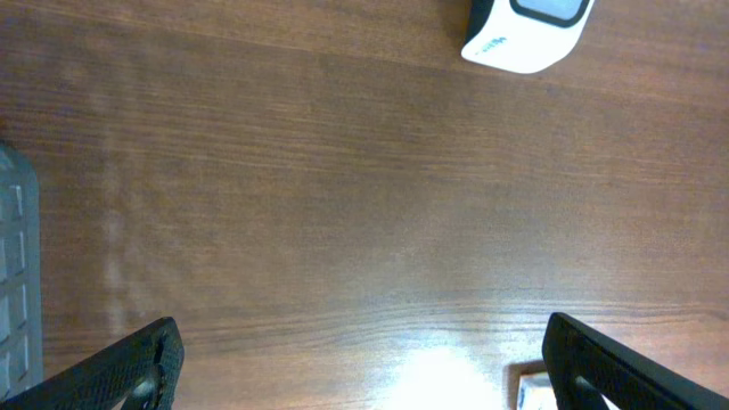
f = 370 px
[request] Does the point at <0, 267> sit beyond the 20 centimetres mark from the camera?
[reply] Yes.
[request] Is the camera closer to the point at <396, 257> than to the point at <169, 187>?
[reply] No.
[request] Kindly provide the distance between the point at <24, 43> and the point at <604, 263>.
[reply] 59.2 centimetres.
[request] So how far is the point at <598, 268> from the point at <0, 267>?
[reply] 55.0 centimetres.
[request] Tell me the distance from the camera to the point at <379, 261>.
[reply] 36.4 centimetres.
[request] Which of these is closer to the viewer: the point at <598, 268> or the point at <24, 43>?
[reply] The point at <24, 43>.
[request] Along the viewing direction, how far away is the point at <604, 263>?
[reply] 43.1 centimetres.
